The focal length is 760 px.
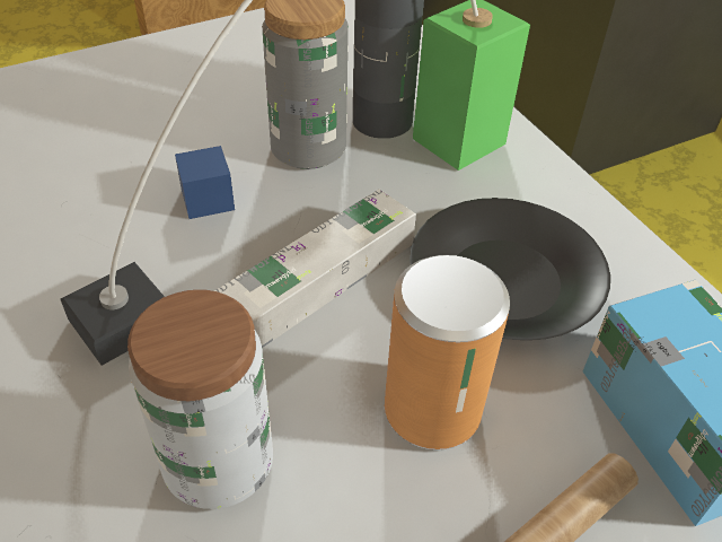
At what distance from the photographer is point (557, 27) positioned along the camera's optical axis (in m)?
1.639

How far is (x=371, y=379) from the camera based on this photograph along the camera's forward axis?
1.780ft

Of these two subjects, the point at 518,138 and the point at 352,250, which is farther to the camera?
the point at 518,138

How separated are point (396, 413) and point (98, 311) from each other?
0.744 ft

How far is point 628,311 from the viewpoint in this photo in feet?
1.631

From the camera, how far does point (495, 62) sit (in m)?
0.643

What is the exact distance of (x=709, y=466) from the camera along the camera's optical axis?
44.8 centimetres

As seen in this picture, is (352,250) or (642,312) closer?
(642,312)

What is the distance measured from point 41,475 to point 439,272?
11.26 inches

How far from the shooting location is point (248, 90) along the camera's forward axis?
790 millimetres

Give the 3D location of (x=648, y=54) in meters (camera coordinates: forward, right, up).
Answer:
(1.622, 0.598, 0.451)

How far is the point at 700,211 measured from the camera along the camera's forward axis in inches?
68.61

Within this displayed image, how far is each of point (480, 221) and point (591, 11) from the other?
1071 mm

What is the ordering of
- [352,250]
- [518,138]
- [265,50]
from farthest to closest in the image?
[518,138], [265,50], [352,250]

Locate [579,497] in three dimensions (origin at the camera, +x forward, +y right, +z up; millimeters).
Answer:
(458, 129, -134)

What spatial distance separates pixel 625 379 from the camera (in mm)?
505

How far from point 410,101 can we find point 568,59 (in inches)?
40.99

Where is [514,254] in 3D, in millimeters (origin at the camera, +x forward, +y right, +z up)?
(628, 125, 13)

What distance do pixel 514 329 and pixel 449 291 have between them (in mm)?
141

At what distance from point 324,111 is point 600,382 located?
12.40 inches

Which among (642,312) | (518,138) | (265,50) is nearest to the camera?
(642,312)

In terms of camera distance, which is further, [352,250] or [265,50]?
[265,50]

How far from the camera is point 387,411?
51.1 cm
